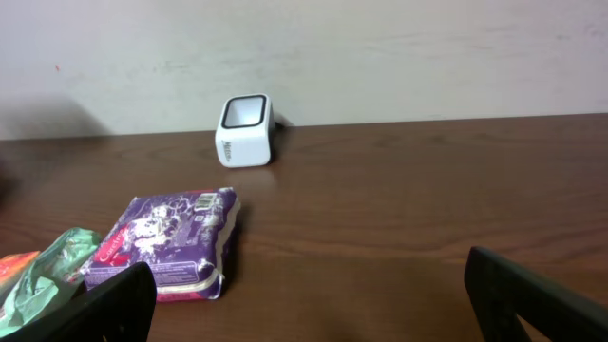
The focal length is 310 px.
[INFO] the teal packet at <51, 278> horizontal side vs hand: left
[INFO] the white barcode scanner at <245, 126> L/R: left
[INFO] depth to the purple pack at <172, 231> (centimetres): 30.0
[INFO] the purple pack at <172, 231> side-to-side offset (centimetres): 12.7 to the left
[INFO] the white barcode scanner at <245, 126> range from camera (centimetres): 49.4
